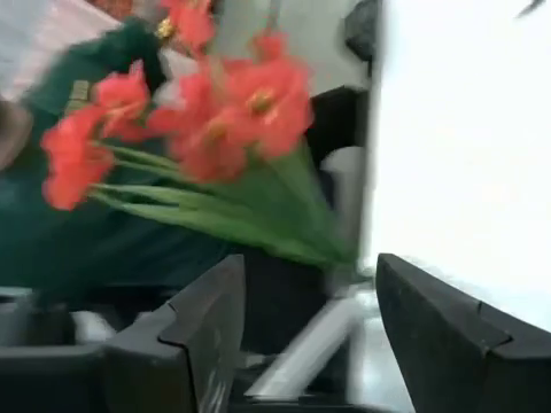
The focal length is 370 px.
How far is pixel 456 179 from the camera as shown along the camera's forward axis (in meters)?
0.34

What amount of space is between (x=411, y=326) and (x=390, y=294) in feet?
0.04

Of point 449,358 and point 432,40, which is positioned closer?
point 449,358

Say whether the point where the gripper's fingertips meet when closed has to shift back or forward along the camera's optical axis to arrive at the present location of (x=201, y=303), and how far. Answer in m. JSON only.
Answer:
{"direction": "back", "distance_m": 0.037}

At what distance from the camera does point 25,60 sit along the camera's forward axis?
1669 mm

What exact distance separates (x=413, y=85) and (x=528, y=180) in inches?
7.24

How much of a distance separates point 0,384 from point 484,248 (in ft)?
1.08

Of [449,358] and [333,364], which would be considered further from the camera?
[333,364]

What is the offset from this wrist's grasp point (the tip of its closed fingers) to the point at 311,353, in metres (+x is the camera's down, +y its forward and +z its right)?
(0.106, 0.203, 0.020)

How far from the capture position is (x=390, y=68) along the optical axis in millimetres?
469

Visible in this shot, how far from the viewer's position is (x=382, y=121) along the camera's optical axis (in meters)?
0.44

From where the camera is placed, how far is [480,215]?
1.027 feet

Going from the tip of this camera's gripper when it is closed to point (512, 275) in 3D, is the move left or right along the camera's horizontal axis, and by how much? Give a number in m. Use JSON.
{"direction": "right", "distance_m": 0.168}

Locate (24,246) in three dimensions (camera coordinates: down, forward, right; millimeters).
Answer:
(57, 529, -360)

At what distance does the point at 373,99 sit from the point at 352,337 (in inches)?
11.50

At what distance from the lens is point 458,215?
32.7 centimetres

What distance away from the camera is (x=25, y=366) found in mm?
34

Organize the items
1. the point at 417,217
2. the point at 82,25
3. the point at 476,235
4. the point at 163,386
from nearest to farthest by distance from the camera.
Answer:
the point at 163,386, the point at 476,235, the point at 417,217, the point at 82,25

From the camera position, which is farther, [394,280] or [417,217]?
[417,217]

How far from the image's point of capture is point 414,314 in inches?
3.16

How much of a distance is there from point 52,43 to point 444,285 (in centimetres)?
216.8

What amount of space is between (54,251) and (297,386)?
0.43 m

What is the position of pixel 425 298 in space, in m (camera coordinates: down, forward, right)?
(0.019, 0.076, 0.031)

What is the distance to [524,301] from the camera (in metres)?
0.27

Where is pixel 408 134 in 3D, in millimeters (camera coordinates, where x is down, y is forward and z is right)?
(-79, 406, 146)

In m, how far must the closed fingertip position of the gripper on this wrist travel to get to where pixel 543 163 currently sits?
0.28

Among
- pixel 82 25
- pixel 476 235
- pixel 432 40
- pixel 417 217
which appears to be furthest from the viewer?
pixel 82 25
